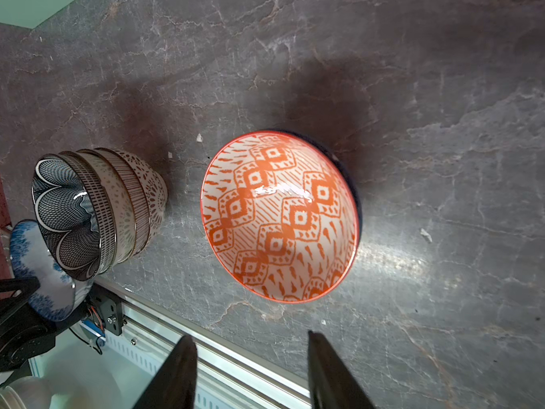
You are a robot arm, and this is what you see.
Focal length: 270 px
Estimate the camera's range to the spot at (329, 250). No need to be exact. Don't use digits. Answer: Twenty-one centimetres
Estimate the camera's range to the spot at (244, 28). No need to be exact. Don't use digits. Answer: Twenty-three centimetres
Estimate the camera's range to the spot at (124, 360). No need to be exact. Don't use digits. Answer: Forty-six centimetres
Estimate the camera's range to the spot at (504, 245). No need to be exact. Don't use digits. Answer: Twenty centimetres
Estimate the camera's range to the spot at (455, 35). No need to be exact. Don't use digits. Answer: Eighteen centimetres
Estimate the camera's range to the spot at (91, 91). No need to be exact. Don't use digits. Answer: Thirty-two centimetres
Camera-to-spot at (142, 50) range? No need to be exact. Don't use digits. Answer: Twenty-eight centimetres
